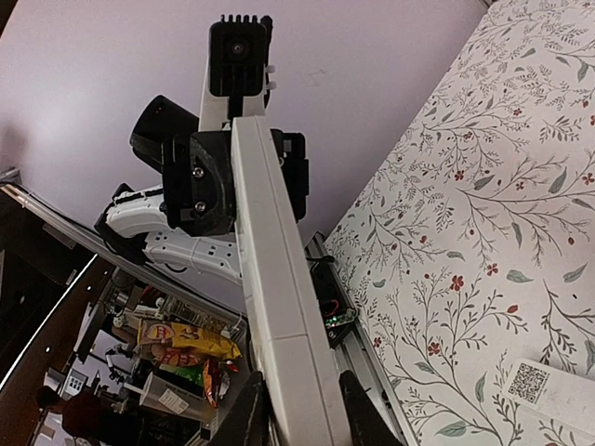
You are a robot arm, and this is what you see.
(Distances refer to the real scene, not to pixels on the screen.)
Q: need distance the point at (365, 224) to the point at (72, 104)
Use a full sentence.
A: As the crow flies, the point at (365, 224) to the point at (72, 104) is 0.656 metres.
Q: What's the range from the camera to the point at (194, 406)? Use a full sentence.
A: In camera coordinates, the point at (194, 406) has a depth of 0.648 metres.
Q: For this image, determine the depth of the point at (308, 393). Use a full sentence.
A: The distance from the camera to the point at (308, 393) is 0.067 metres.
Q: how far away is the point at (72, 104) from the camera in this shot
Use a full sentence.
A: Relative to the camera, the point at (72, 104) sits at a depth of 0.526 metres.
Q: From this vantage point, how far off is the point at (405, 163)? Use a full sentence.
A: The distance between the lens and the point at (405, 163) is 0.543 metres.
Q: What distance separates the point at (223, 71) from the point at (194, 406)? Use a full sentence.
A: The actual distance between the point at (223, 71) and the point at (194, 406) is close to 0.741 metres.
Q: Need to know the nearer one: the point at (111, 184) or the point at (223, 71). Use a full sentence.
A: In this photo, of the point at (111, 184) and the point at (223, 71), the one closer to the camera is the point at (223, 71).
